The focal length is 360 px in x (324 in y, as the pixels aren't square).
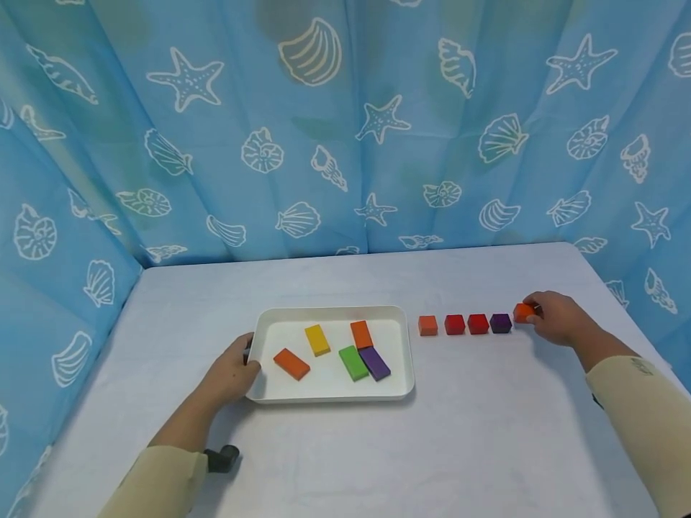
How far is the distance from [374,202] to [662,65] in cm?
54.1

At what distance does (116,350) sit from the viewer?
0.66 meters

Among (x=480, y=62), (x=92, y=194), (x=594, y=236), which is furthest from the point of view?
(x=594, y=236)

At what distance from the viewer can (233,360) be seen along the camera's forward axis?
557 millimetres

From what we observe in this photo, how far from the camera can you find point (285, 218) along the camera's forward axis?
2.486 ft

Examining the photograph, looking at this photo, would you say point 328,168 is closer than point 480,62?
No

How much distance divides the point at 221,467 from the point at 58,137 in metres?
0.64

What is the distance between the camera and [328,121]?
1.988 ft

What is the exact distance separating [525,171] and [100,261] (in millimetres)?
825

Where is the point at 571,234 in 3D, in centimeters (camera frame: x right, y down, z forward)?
(54.8, -6.6, 82.6)

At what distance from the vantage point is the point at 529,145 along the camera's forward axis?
65.3 centimetres

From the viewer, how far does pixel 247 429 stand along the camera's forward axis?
55.4cm

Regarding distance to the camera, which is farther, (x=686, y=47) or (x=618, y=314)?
(x=618, y=314)

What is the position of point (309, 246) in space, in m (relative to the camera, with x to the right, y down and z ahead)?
(-0.080, -0.031, 0.826)

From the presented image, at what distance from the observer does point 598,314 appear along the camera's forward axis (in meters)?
0.65

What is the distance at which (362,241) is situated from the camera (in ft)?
2.62

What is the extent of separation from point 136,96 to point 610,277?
104.7cm

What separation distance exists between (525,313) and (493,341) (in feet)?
0.27

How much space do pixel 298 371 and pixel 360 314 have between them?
0.534 ft

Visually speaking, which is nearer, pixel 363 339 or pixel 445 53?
pixel 445 53

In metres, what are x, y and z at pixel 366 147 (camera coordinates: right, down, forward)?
(0.040, -0.225, 0.645)

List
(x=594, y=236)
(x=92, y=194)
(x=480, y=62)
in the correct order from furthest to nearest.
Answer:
(x=594, y=236)
(x=92, y=194)
(x=480, y=62)

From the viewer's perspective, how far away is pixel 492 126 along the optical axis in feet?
2.02
